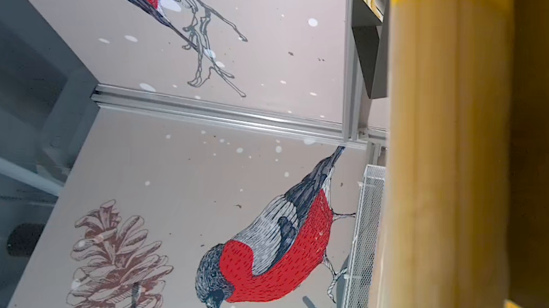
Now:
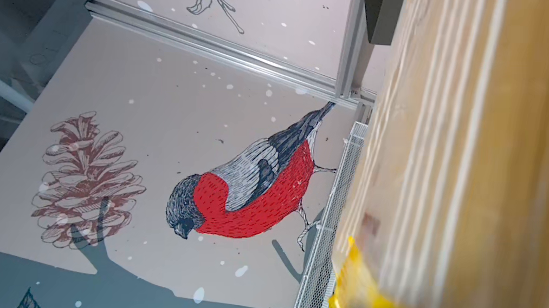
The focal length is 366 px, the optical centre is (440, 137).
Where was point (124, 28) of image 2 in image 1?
[131, 112]
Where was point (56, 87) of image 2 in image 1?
[74, 183]
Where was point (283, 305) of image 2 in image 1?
out of view
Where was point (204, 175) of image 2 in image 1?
[227, 243]
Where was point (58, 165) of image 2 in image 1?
[87, 260]
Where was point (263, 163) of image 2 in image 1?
[283, 220]
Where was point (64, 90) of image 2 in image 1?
[83, 184]
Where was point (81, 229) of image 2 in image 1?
out of view
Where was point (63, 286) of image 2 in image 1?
out of view
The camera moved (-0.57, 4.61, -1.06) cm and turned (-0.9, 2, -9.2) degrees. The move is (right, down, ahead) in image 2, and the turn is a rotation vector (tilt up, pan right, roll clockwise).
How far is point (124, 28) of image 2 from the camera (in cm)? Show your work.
Same point in image 1: (131, 112)
Lens distortion: small, but non-square pixels can throw off triangulation
Depth by eye: about 78.2 cm
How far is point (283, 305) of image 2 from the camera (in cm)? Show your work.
Same point in image 1: out of view, so can't triangulate
Depth by eye: about 72.4 cm
